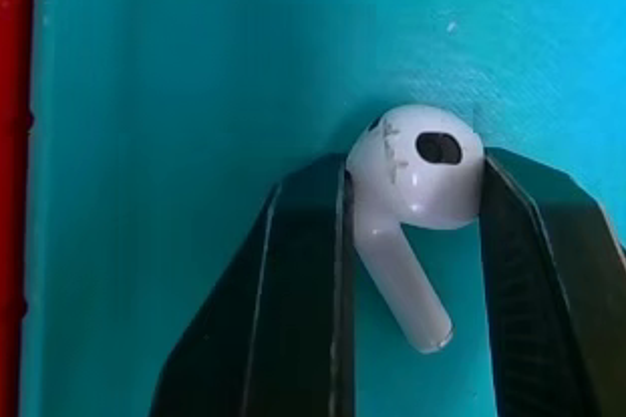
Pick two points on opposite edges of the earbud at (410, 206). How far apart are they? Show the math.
True size ~ 2.7 cm
Opposite edges: (398, 322), (421, 106)
Size in the image = sqrt((421 - 398)**2 + (322 - 106)**2) = 217 px
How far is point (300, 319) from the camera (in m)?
0.06
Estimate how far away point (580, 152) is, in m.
0.11
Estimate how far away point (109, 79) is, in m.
0.10
